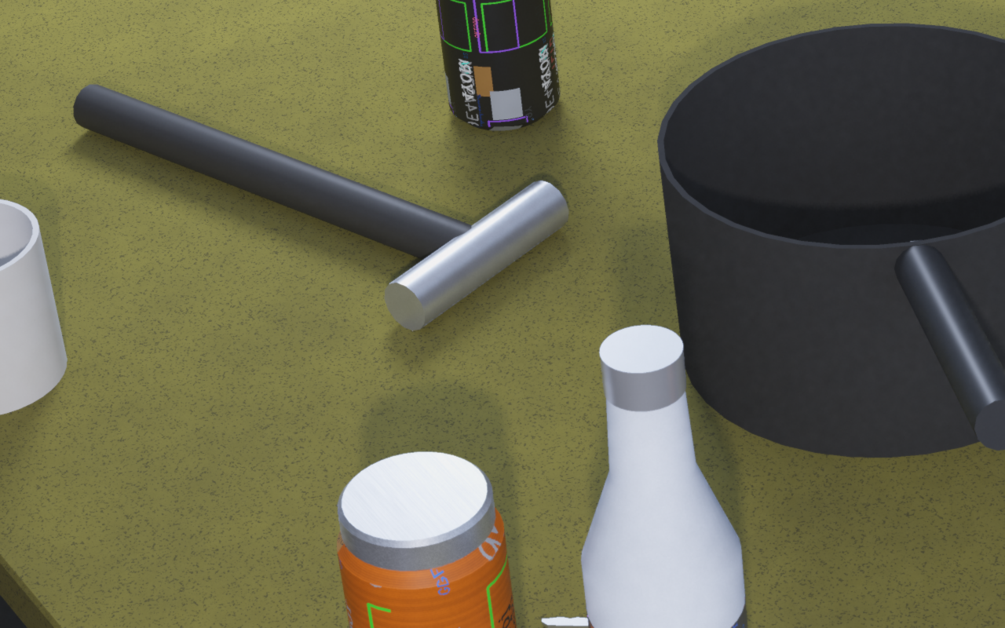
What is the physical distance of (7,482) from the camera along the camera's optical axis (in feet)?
5.150

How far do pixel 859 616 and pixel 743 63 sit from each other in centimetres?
30.9

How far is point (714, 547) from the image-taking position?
4.032 feet

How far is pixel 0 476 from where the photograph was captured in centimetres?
157.5

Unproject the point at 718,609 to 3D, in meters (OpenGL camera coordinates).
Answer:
(0.080, -0.109, -1.235)

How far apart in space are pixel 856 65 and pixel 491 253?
20.2cm

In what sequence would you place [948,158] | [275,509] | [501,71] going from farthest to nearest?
[501,71]
[948,158]
[275,509]

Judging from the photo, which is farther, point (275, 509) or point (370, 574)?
point (275, 509)

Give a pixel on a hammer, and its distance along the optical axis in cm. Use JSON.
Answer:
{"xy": [343, 202], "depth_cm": 170.7}

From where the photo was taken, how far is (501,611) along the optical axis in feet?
4.267

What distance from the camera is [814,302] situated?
1.474m

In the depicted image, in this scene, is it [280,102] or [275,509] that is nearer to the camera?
[275,509]

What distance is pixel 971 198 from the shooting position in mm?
1645

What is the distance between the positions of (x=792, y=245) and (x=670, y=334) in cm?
26.7

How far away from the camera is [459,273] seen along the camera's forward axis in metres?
1.642

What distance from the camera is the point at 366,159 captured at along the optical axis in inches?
70.16

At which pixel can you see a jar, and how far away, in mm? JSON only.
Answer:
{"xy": [423, 546], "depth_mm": 1265}

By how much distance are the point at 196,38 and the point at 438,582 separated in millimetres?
709

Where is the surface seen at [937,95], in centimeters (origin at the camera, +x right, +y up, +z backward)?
(21.1, 10.6, -162.3)
